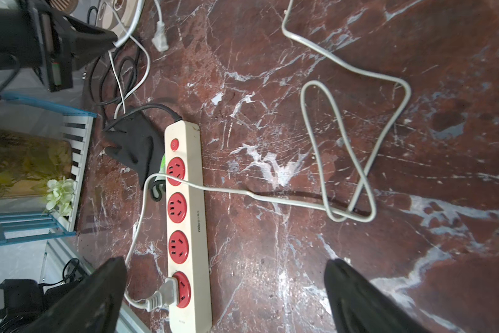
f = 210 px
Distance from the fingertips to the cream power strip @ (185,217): 0.184 m.
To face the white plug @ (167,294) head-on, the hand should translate 0.067 m to the left and 0.166 m down.
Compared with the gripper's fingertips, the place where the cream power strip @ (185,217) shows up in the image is higher.
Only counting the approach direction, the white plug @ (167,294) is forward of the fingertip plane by 0.086 m.
